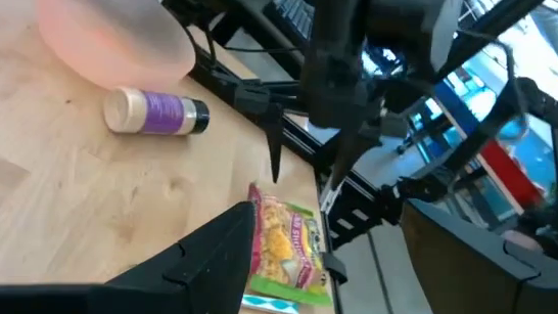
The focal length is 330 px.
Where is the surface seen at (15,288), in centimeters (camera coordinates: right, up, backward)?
(-2.9, -1.4, -3.8)

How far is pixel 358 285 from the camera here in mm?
2176

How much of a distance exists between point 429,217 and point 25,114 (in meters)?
0.338

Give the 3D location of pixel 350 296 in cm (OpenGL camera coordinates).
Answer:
(44.3, -86.4, -204.4)

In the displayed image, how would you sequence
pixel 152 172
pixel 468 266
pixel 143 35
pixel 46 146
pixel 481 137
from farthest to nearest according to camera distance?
pixel 481 137
pixel 143 35
pixel 152 172
pixel 46 146
pixel 468 266

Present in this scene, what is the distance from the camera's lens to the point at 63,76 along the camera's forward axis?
350mm

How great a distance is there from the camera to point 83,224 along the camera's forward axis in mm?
274

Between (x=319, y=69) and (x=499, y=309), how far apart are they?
269 millimetres

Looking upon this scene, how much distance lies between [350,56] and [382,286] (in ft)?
8.024

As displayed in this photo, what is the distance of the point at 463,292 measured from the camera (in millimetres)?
73

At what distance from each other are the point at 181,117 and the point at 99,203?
0.133 meters

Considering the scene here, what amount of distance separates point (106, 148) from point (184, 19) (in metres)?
0.260

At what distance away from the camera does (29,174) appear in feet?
0.877

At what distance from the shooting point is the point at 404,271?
282.3cm

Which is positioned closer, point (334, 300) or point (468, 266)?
point (468, 266)

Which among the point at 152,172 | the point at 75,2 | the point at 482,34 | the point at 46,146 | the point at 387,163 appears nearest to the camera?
the point at 46,146

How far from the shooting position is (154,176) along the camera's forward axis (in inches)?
14.05

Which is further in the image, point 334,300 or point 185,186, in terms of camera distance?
point 334,300

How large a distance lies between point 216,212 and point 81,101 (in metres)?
0.182

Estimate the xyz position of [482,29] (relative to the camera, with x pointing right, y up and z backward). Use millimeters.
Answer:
(314, 197, -489)

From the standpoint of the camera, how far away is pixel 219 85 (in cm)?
54.2

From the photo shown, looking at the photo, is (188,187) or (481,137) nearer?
(188,187)

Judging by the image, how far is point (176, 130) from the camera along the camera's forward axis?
1.279 ft
